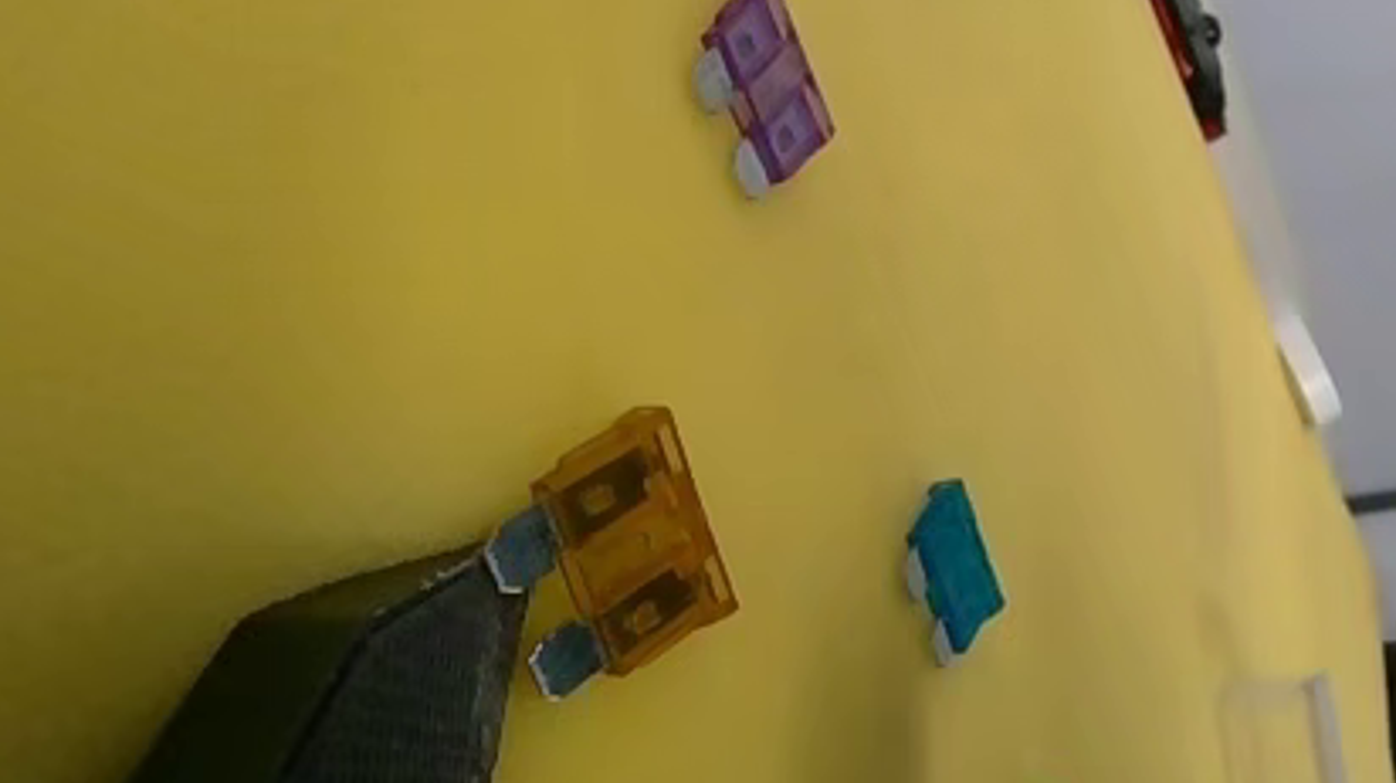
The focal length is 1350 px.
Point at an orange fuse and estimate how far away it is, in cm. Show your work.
Location: (635, 540)
Edges: (566, 456), (650, 660)
Size in the image = √((650 − 566)² + (660 − 456)²) = 221 px
True size ≈ 1.7 cm
Depth = focal length × true size / size in the image = 1350 × 1.7 / 221 = 10.4 cm
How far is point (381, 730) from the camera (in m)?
0.067
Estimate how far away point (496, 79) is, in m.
0.106
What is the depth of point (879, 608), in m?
0.151
